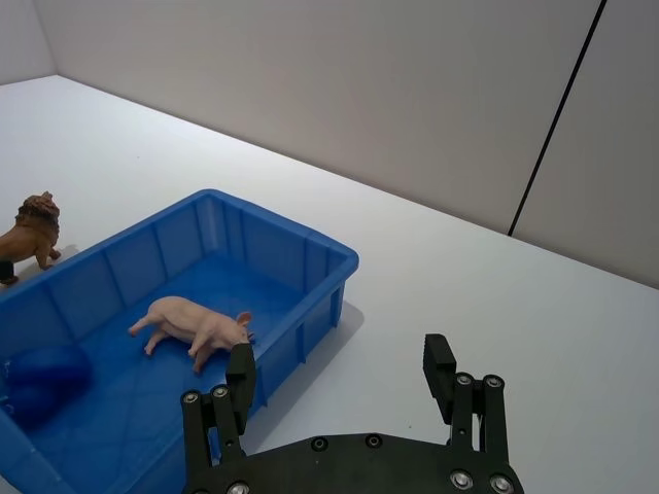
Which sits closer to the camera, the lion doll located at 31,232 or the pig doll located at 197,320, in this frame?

I'd say the pig doll.

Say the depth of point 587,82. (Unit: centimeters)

It's 37.5 centimeters away.

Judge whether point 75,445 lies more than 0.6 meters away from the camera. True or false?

false

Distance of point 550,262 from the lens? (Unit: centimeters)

Somewhere near 44.1 centimeters.

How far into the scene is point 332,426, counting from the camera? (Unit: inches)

The depth is 11.2 inches.

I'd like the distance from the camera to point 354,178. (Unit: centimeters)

57.6 centimeters or so.

